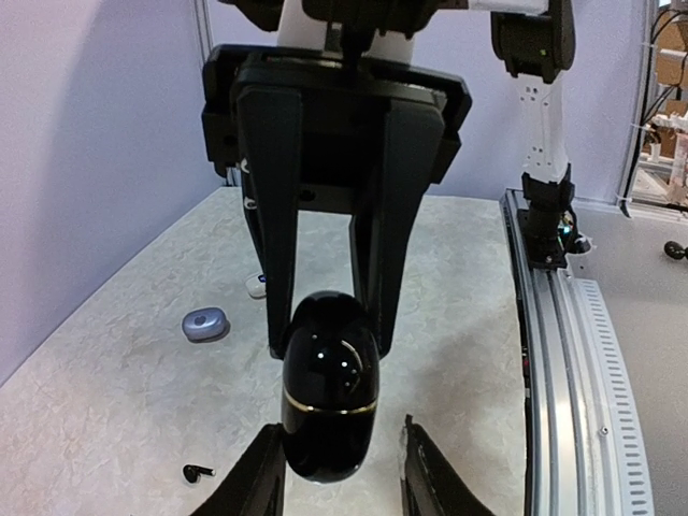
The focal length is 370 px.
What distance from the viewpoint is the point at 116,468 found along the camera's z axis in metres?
0.30

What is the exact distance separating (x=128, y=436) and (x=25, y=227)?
38.1cm

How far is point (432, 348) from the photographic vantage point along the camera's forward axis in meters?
0.42

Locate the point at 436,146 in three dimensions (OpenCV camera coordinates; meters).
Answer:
(0.030, -0.034, 0.110)

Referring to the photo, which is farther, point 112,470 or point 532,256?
point 532,256

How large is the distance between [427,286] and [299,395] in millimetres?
471

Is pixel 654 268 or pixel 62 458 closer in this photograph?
pixel 62 458

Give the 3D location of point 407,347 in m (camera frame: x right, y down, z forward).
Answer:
(0.081, 0.116, 0.431)

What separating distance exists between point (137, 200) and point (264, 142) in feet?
2.34

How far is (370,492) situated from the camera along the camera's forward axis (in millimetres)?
282

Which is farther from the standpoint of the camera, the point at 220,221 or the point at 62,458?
the point at 220,221

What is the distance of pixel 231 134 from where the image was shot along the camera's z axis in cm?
14.1

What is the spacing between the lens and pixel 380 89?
0.368 feet

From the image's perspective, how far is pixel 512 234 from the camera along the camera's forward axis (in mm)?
648

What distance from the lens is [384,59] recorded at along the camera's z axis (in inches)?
4.82

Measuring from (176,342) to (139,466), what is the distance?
191 mm

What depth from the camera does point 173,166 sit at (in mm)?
776

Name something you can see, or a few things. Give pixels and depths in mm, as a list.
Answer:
- bluish-grey case [205,324]: 457 mm
